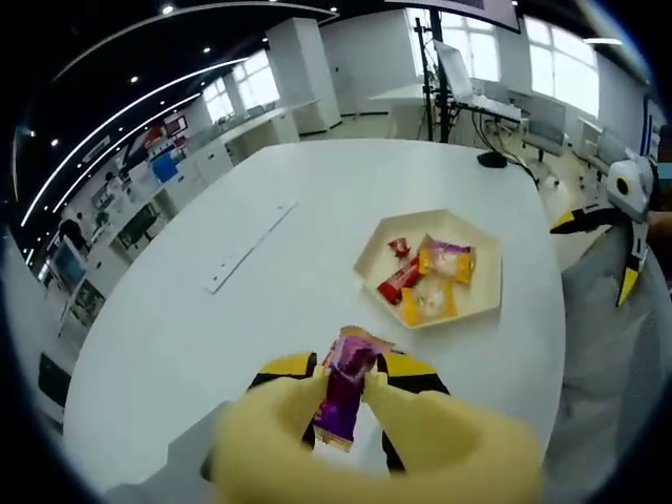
If I'm looking through this camera, how far away is the spot at pixel x=332, y=261? Answer in a sentence. The spot at pixel x=332, y=261 is at a depth of 35.8 centimeters.
Estimate, in the real 3D scene, the distance from the spot at pixel x=458, y=202 to the spot at pixel x=495, y=104. Answer in a sentence. As the crow flies, the spot at pixel x=458, y=202 to the spot at pixel x=495, y=104 is 63.7 centimeters.
Find the depth of the spot at pixel x=458, y=202. Tell me briefly. The spot at pixel x=458, y=202 sits 39.9 centimeters from the camera.
What is the depth value of the spot at pixel x=418, y=195? Answer in a sentence. The spot at pixel x=418, y=195 is at a depth of 43.7 centimeters.
how far is the spot at pixel x=418, y=195 from the spot at pixel x=332, y=261 in real life
Answer in a sentence. In the real scene, the spot at pixel x=332, y=261 and the spot at pixel x=418, y=195 are separated by 23.5 centimeters, point to point.
